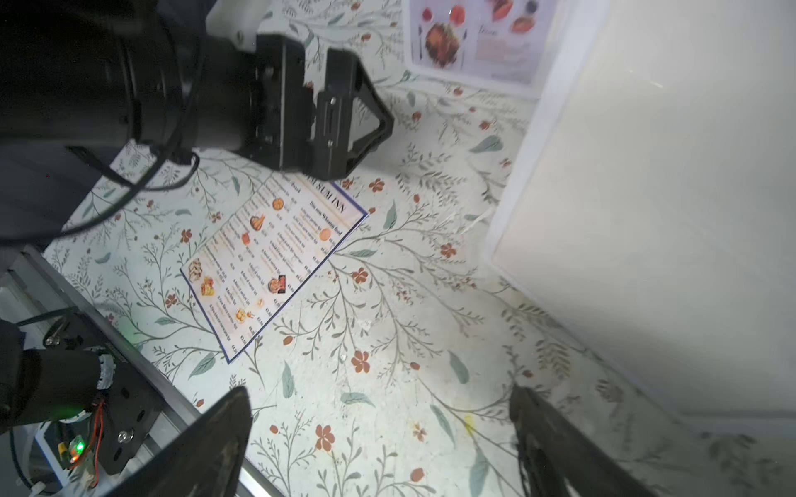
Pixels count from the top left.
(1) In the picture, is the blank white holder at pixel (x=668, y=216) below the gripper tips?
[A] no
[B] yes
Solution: [A] no
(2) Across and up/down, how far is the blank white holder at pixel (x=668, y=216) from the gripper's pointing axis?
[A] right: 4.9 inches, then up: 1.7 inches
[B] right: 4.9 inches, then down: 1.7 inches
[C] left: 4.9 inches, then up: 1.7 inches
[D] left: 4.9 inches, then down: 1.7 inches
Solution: [A] right: 4.9 inches, then up: 1.7 inches
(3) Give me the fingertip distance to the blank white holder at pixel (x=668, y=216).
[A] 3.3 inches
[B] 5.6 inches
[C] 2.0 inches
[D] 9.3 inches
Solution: [B] 5.6 inches
